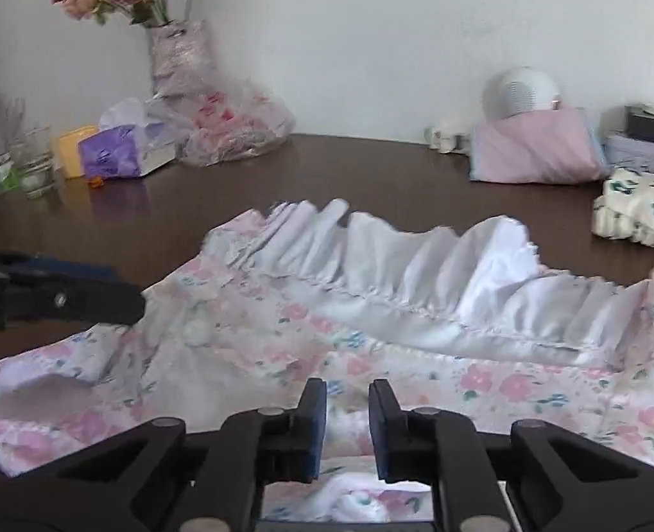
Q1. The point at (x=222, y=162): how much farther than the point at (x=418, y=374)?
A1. around 0.472 metres

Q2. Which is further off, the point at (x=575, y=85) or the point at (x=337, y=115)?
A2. the point at (x=337, y=115)

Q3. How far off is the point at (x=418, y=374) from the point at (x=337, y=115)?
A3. around 0.645 metres

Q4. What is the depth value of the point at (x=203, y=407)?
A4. around 0.239 metres

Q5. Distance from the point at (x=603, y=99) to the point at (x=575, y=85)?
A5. around 0.043 metres

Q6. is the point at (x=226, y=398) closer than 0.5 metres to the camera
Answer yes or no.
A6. yes

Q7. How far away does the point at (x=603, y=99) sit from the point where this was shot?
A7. around 0.532 metres

